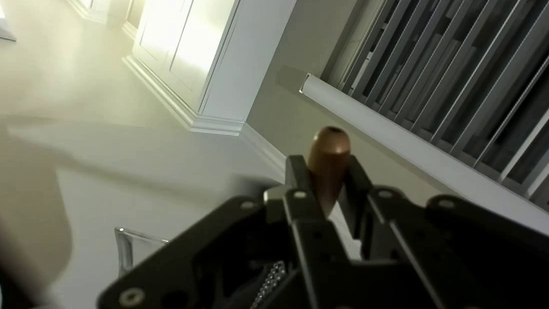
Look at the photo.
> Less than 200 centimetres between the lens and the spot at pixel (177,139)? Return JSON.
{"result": true}
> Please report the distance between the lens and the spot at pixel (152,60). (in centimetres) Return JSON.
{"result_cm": 213.0}
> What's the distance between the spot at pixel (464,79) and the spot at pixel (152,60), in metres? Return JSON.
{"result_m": 1.633}
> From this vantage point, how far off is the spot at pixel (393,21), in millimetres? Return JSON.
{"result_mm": 1502}
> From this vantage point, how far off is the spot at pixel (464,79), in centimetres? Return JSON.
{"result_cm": 134.6}
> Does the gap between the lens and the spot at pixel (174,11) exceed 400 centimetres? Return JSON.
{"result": false}
